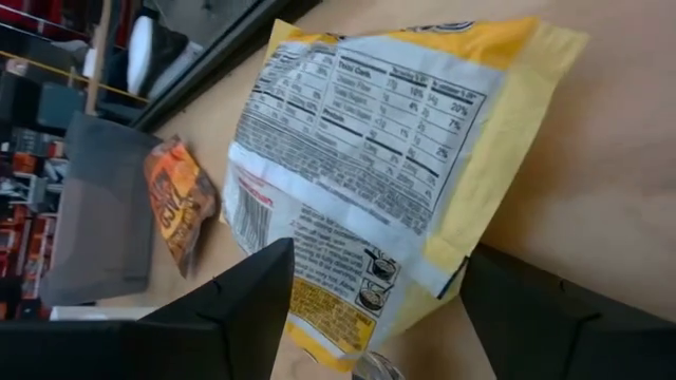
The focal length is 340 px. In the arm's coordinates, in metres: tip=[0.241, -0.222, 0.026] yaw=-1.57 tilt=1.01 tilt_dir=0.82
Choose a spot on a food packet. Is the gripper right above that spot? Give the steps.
Food packet: at (369, 181)
Spot straight below the gripper: (372, 250)
Gap right in the picture: about 0.009 m
Gap up in the picture: about 0.019 m
Picture right, in the arm's axes = (cos(yaw), sin(yaw)) = (cos(-1.57), sin(-1.57)) = (0.001, -1.000)
Picture up, in the arm's axes = (-sin(yaw), cos(yaw)) = (1.000, 0.001)
Move = gap right * picture right + gap up * picture up = 0.009 * (0.001, -1.000) + 0.019 * (1.000, 0.001) = (0.019, -0.009) m
Goal = tip + move = (0.241, -0.222) + (0.019, -0.009) = (0.260, -0.231) m
Length of the move = sqrt(0.019^2 + (-0.009)^2) = 0.021 m
Lined up (within 0.02 m)? 0.021 >= 0.02, so no
